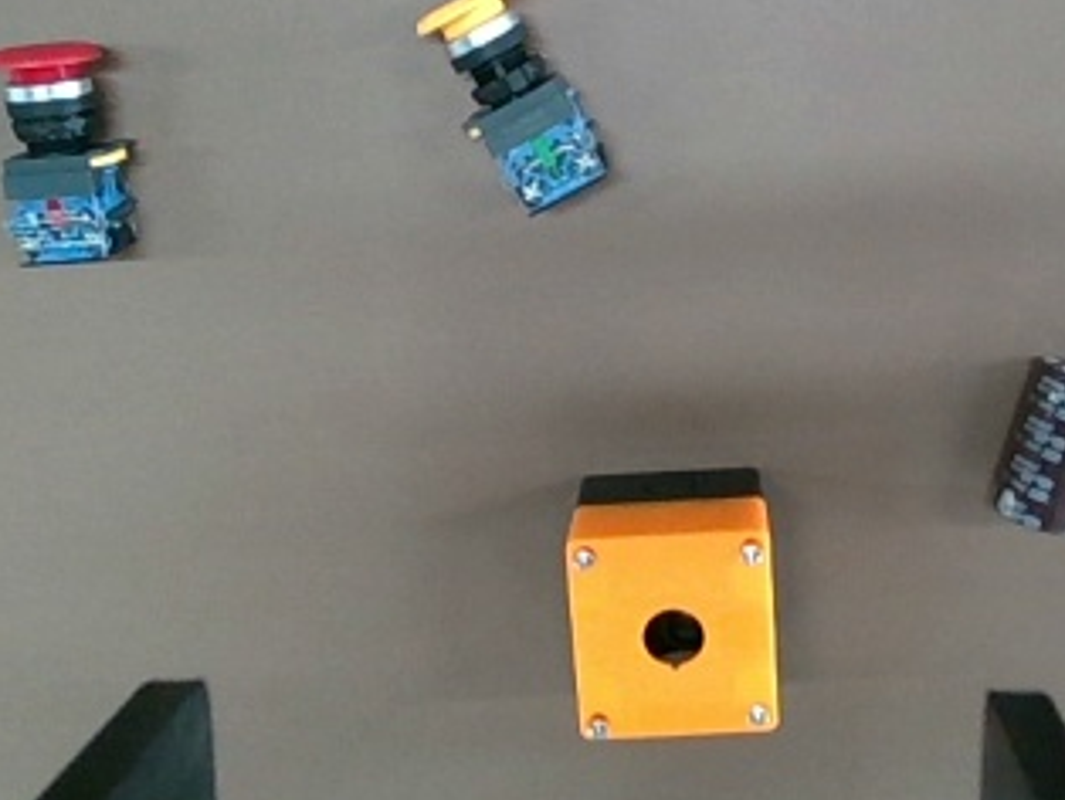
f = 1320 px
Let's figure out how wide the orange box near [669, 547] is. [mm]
72
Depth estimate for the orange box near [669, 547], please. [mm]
460
